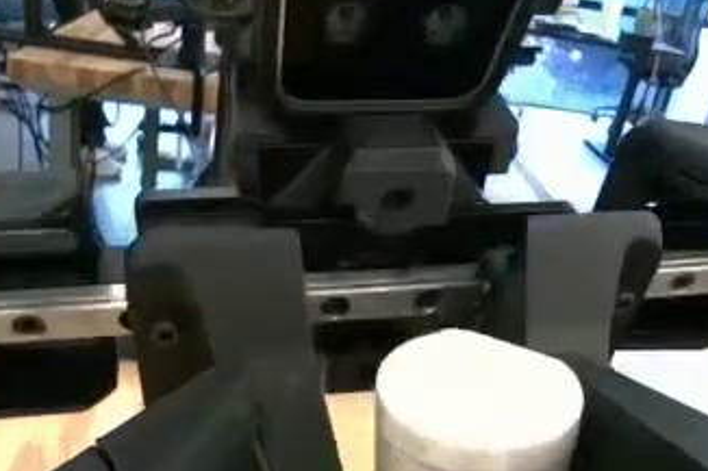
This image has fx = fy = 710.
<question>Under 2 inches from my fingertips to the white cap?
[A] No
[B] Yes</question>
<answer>B</answer>
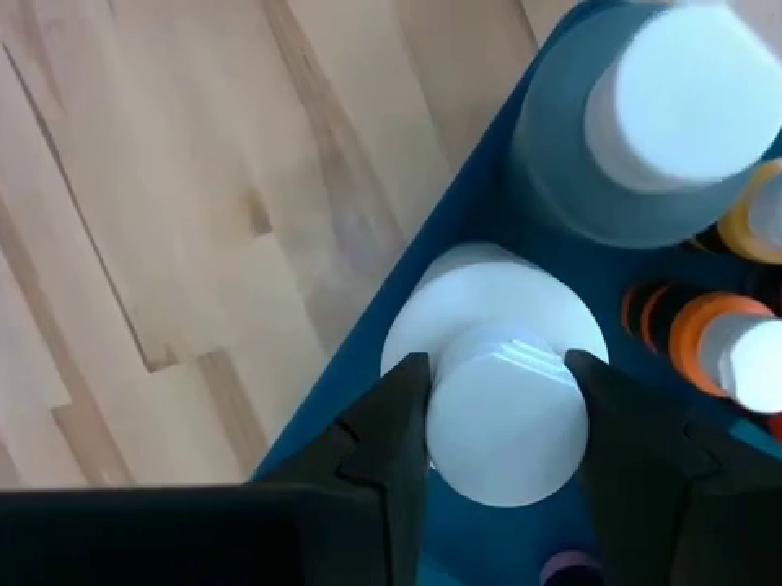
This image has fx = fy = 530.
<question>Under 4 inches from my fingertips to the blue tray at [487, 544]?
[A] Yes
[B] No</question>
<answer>B</answer>
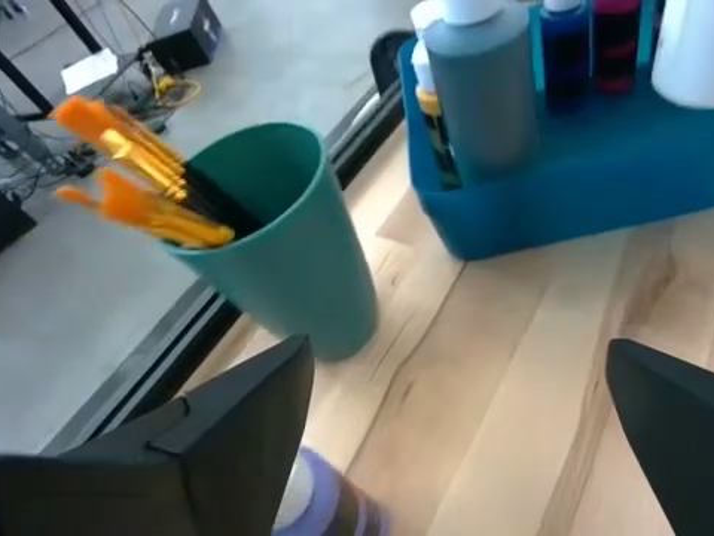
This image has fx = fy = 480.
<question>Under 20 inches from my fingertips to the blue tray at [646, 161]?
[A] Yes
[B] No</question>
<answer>A</answer>
